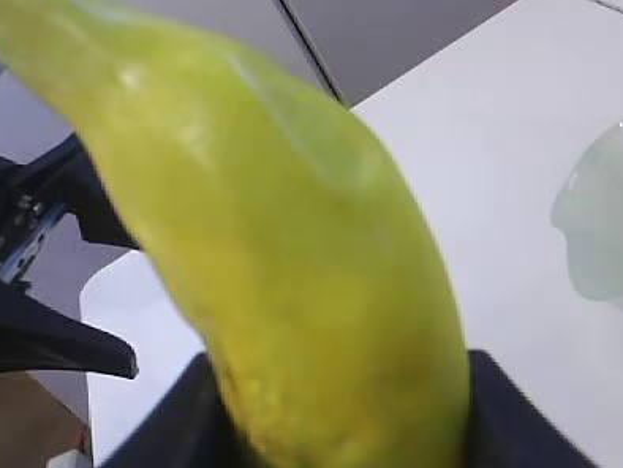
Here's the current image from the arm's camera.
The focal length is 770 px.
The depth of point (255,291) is 9.0 centimetres.
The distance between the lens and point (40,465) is 217.8 centimetres.
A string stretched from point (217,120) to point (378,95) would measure 77.8 centimetres.
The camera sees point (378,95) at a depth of 85.0 centimetres.
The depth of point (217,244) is 8.9 centimetres.
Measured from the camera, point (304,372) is 9.1 centimetres away.
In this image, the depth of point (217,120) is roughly 8.9 centimetres.
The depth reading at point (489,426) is 9.2 centimetres.
